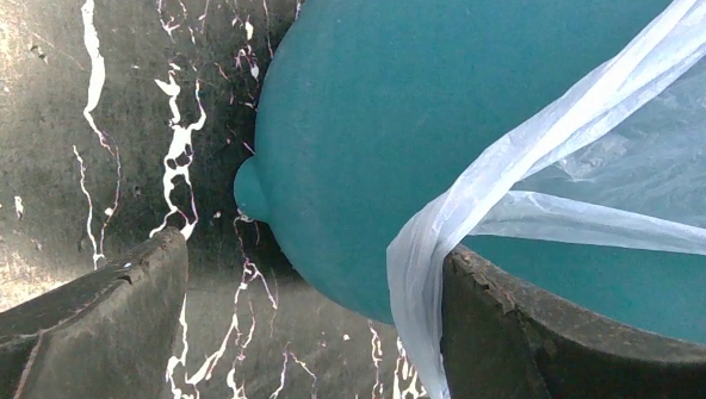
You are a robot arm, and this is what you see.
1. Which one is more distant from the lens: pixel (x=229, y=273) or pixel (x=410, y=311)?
pixel (x=229, y=273)
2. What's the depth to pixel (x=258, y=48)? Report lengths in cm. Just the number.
28.0
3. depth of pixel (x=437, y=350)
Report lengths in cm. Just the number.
13.9
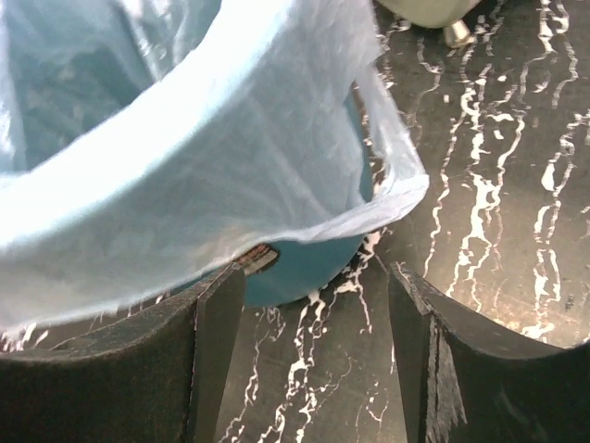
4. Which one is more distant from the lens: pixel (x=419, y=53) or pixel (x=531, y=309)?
pixel (x=419, y=53)
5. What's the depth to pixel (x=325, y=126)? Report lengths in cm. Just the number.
17.4
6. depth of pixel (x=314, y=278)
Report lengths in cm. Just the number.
34.1
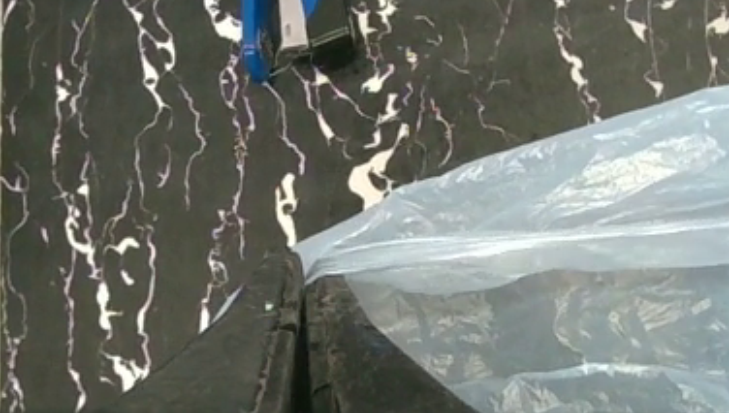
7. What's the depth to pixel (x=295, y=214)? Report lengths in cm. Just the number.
49.5
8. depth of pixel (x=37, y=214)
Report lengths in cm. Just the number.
54.1
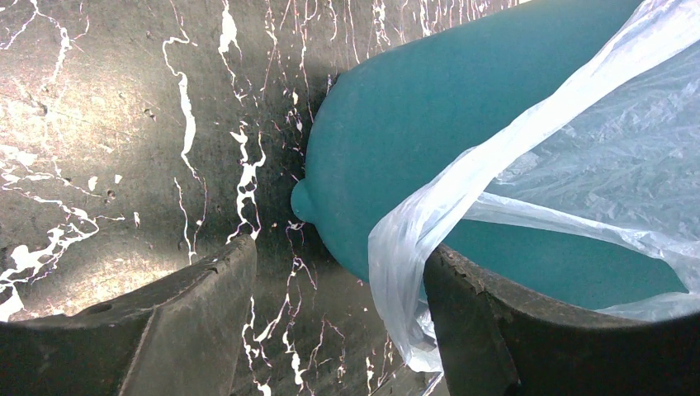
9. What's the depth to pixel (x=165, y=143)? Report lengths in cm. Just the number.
20.8
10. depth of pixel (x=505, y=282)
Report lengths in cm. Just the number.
9.5
